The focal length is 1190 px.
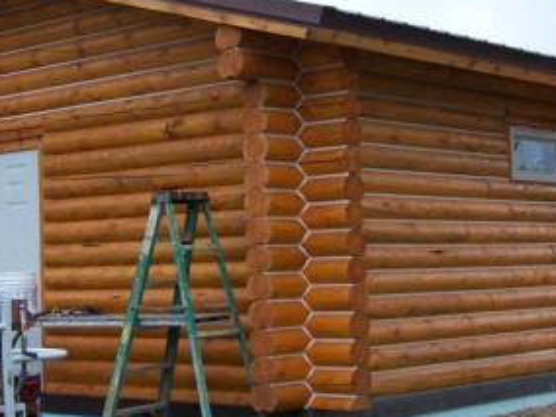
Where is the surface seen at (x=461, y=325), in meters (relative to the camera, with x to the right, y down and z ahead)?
(1.48, 0.95, 9.72)

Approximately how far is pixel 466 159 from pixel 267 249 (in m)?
2.41

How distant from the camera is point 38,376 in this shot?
708 cm

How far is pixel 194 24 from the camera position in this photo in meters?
9.12

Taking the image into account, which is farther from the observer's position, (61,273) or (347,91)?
(61,273)

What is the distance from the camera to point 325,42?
7.88m

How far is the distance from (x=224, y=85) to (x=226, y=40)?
82 centimetres

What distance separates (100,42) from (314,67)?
2172 mm

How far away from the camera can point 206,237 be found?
9.07 meters

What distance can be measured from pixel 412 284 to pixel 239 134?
69.8 inches

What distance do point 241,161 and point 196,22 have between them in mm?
1167

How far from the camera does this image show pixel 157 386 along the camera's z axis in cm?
931

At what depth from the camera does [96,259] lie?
979 centimetres

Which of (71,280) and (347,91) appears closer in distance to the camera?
(347,91)

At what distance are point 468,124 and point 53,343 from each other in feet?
13.0

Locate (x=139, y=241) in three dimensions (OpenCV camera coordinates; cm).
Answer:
(-110, 27, 949)

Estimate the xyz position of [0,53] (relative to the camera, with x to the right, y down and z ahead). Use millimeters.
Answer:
(-2508, -1399, 10650)

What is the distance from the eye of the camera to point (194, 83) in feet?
30.0

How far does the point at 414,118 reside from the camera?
9.37 meters

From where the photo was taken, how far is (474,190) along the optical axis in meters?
10.1

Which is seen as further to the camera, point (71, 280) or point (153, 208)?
point (71, 280)
